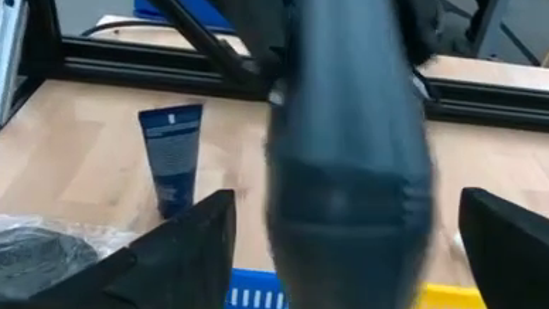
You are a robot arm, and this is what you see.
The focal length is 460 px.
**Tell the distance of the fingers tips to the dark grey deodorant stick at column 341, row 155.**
17 millimetres.

